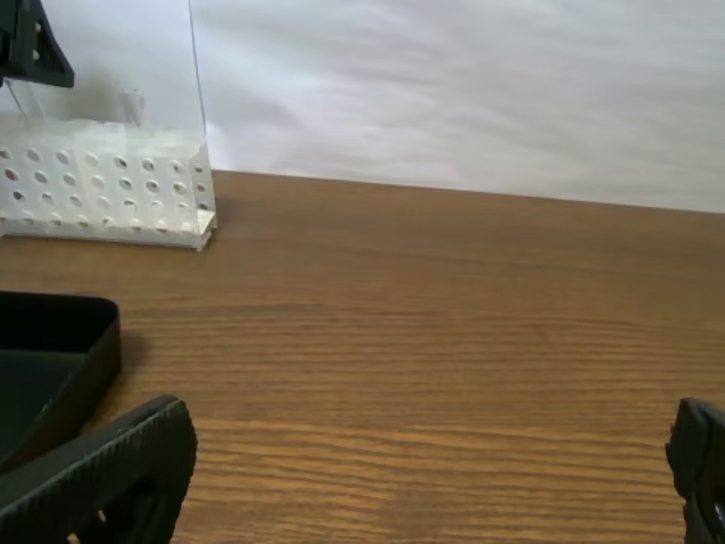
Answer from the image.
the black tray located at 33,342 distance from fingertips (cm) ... 34
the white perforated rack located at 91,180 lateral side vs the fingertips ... left
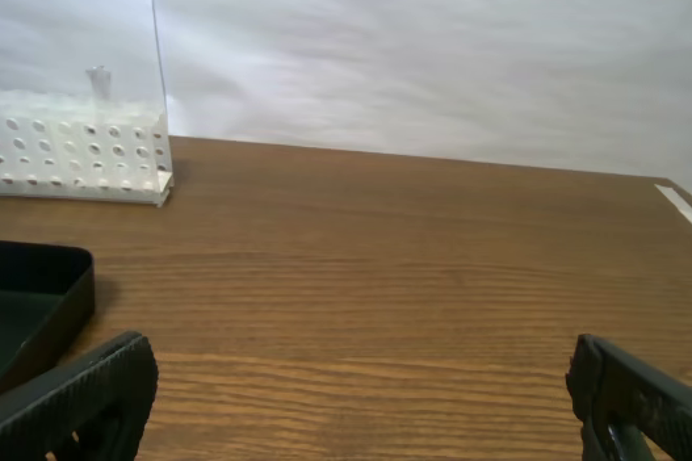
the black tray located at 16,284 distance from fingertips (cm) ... 34
